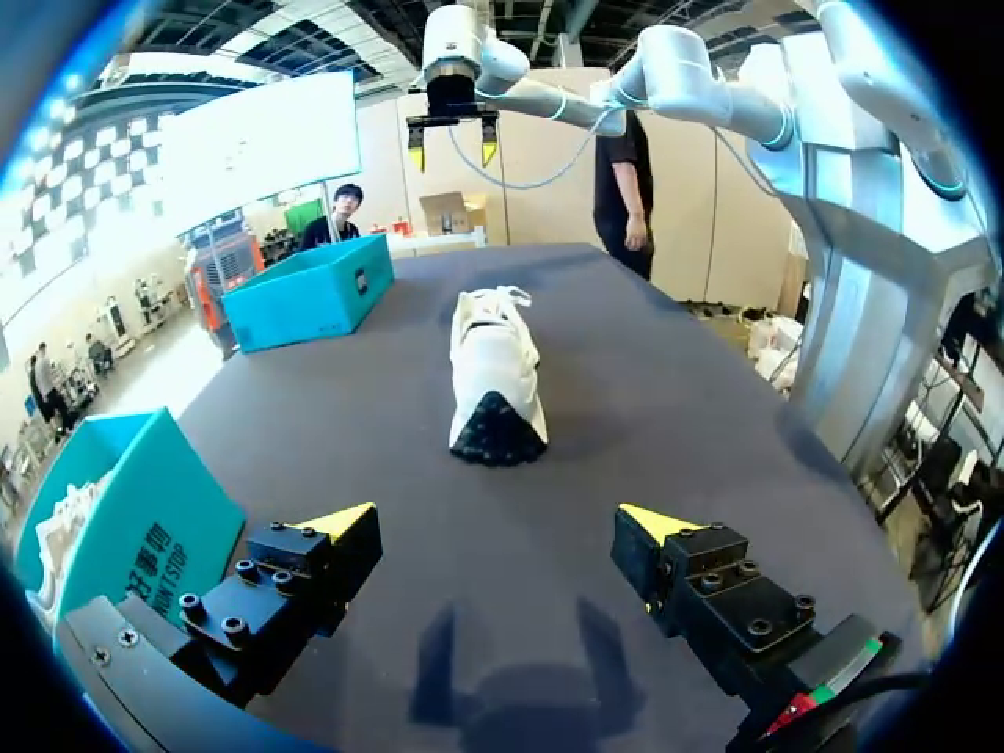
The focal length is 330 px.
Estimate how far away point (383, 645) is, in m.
0.159
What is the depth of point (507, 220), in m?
2.250
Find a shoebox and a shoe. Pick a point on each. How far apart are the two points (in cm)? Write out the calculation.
Shoebox: at (319, 294), depth ≈ 52.7 cm
Shoe: at (499, 427), depth ≈ 26.9 cm
Difference in the image plane ≈ 38.5 cm
Depth difference = 52.7 − 26.9 = 25.8 cm
Straight-line distance = √(difference in the image plane² + depth difference²) = √(38.5² + 25.8²) = 46.3 cm
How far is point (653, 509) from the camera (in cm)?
23.6
